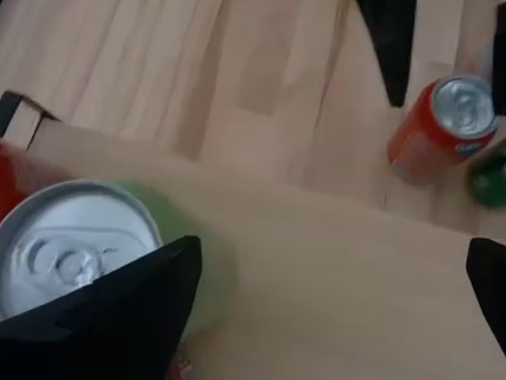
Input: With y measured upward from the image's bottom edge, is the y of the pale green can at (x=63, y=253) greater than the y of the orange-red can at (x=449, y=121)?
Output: no
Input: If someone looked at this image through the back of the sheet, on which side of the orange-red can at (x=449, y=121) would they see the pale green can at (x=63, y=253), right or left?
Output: right
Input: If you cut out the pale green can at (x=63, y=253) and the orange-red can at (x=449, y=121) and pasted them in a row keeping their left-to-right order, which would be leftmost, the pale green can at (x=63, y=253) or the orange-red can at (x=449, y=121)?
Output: the pale green can
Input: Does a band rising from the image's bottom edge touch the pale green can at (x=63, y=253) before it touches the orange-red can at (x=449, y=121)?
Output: yes
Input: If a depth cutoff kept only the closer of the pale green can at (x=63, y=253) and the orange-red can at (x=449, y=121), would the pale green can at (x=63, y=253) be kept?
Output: yes
